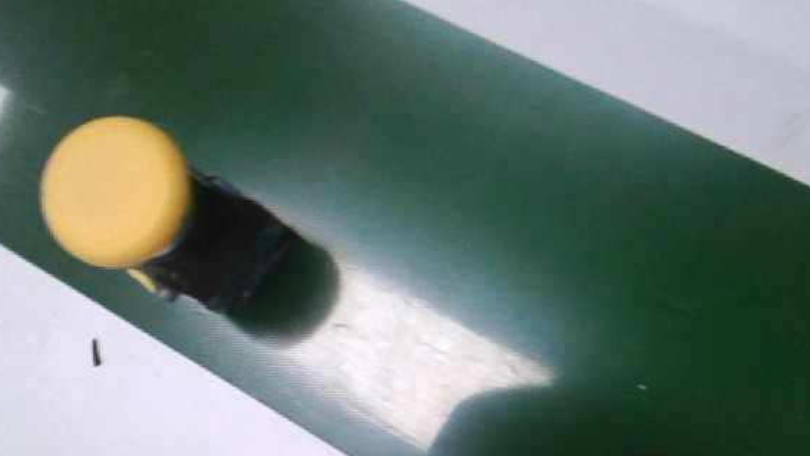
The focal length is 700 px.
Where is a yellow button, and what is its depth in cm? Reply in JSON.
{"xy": [115, 185], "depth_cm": 16.2}
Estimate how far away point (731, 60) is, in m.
0.301
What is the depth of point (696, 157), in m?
0.231
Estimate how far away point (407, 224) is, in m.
0.241
